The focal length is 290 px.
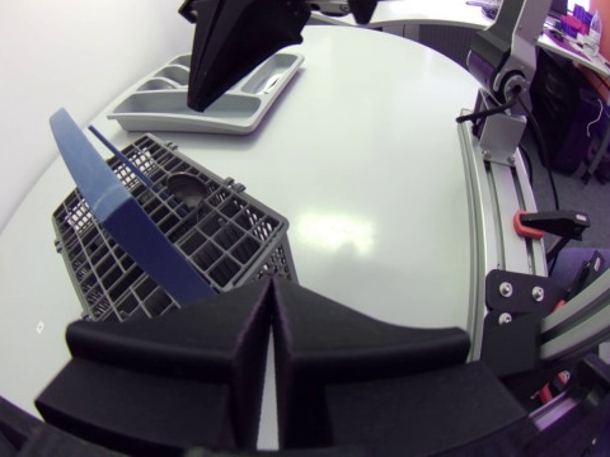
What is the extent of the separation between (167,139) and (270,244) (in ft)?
1.335

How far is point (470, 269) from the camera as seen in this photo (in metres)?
0.272

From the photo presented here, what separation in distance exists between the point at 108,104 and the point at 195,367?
931mm

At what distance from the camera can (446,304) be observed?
258 millimetres

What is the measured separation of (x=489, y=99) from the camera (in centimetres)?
28.5

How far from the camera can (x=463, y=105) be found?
43.8 cm

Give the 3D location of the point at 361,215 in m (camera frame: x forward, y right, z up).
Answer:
(0.329, 0.066, 0.015)

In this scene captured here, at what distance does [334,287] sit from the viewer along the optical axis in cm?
28.3

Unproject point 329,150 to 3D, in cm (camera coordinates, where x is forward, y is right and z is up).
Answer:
(39.7, 3.6, 11.0)

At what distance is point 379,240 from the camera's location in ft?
1.010

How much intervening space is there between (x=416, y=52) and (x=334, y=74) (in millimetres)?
252

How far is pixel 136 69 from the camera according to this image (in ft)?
2.356

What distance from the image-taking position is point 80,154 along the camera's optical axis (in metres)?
0.100

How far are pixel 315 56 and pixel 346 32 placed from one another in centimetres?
21.1

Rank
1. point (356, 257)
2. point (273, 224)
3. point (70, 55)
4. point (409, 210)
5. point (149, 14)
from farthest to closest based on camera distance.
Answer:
point (149, 14)
point (70, 55)
point (409, 210)
point (356, 257)
point (273, 224)

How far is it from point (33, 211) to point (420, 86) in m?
0.851

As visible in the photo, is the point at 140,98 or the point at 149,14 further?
the point at 149,14

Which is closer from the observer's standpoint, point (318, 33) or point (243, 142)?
point (243, 142)

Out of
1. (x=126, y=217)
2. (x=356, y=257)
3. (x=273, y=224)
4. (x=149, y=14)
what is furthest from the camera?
(x=149, y=14)

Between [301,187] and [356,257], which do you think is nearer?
[356,257]

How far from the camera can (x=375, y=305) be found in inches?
10.55

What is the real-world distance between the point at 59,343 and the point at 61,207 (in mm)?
194

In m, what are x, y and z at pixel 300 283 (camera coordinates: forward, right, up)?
(0.290, -0.004, -0.056)
